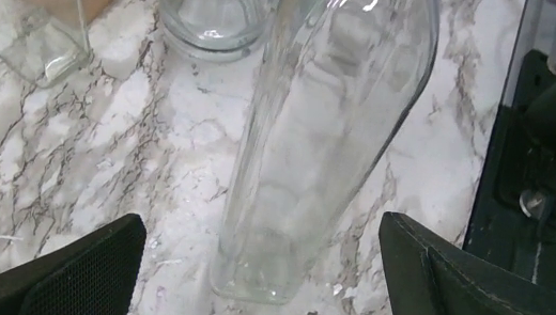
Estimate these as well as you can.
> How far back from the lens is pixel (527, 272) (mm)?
377 mm
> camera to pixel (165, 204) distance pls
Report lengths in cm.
33.3 cm
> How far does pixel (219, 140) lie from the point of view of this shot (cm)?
36.6 cm
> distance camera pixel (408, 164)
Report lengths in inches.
15.7 in
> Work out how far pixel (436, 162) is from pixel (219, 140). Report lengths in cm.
19.1 cm
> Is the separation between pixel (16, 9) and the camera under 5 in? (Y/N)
N
